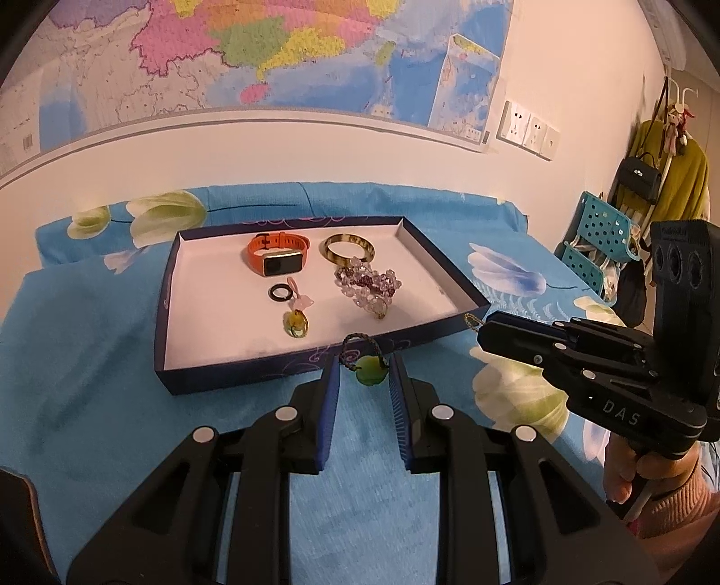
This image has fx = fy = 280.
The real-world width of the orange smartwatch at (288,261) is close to 0.062 meters.
